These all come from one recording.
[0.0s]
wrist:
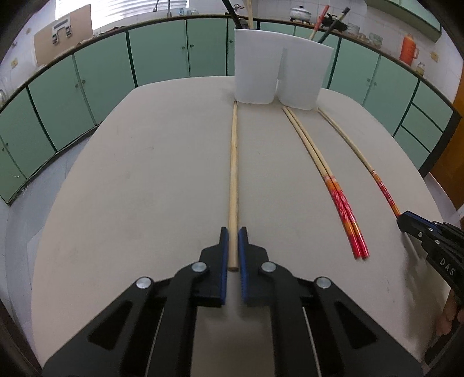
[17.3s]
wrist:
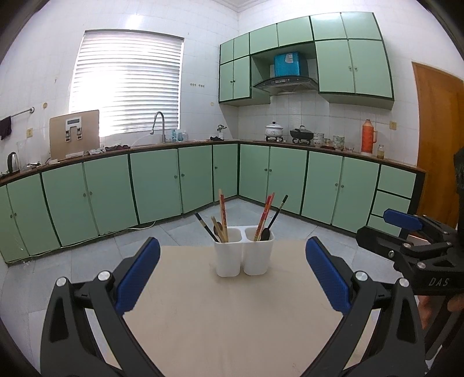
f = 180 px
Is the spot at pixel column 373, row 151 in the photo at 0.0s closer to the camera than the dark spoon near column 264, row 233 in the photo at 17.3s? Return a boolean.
True
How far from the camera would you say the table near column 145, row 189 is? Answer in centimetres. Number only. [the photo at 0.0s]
15.3
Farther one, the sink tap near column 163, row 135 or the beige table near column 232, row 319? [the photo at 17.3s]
sink tap
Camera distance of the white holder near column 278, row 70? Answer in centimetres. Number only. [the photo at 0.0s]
21.9
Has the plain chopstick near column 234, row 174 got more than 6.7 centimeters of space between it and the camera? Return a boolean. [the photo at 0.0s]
True
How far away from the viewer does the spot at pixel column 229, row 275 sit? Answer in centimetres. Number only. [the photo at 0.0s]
11.1
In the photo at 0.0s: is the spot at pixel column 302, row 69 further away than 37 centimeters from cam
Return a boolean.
False
